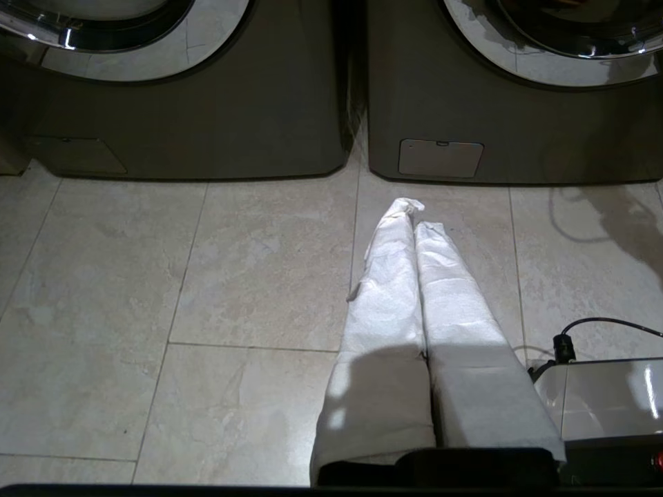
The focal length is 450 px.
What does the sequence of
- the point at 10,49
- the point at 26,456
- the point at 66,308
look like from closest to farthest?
the point at 10,49 < the point at 26,456 < the point at 66,308

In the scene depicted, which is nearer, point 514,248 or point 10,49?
point 10,49

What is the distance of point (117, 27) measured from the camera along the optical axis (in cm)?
75.4

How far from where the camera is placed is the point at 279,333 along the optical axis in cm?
93.2

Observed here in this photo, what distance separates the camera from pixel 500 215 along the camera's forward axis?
3.269 ft

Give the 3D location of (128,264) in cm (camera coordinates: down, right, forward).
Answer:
(3.6, -45.0, 104.8)

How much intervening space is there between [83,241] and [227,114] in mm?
480

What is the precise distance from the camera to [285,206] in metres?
1.071

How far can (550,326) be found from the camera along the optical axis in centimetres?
86.8

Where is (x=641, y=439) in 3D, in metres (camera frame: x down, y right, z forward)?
(0.241, 0.390, 0.529)

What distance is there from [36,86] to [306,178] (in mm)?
541

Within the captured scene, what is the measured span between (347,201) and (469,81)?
1.315 feet

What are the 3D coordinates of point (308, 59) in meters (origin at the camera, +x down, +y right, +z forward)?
(-0.321, -0.038, 0.777)

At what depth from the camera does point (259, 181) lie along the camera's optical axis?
111.0 centimetres

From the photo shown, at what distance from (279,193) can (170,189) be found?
0.870 ft

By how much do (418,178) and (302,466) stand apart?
64.7cm

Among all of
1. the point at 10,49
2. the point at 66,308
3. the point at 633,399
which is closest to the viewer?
the point at 633,399

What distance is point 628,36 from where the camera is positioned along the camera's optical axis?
660 millimetres

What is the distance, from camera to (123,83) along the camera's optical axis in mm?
829

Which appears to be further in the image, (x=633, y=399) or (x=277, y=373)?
(x=277, y=373)

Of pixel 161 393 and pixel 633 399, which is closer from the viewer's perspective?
pixel 633 399

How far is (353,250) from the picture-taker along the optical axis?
99.8cm

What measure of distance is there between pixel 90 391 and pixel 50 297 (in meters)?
0.245
